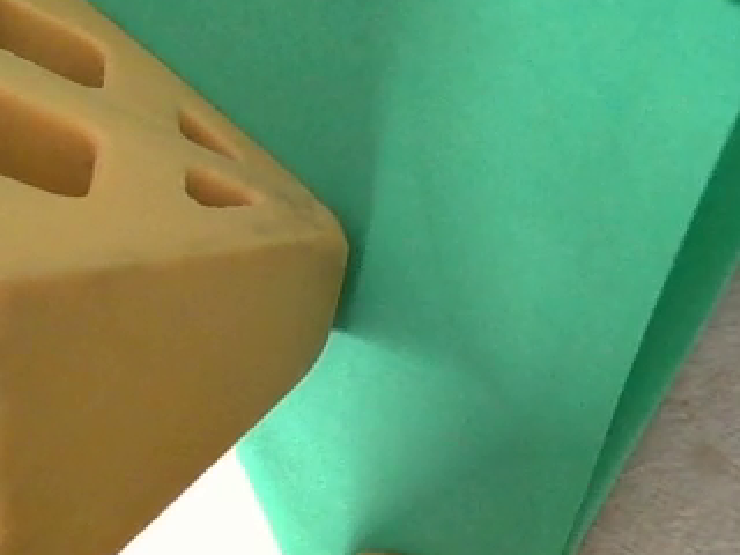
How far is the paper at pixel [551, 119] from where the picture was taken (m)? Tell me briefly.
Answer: Looks like 0.063m.
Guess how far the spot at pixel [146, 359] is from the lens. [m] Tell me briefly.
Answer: 0.059m.
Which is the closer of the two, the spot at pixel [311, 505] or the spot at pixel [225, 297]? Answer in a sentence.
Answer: The spot at pixel [225, 297] is closest.
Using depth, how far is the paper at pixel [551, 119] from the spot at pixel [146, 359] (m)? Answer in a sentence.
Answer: It comes to 0.032m.
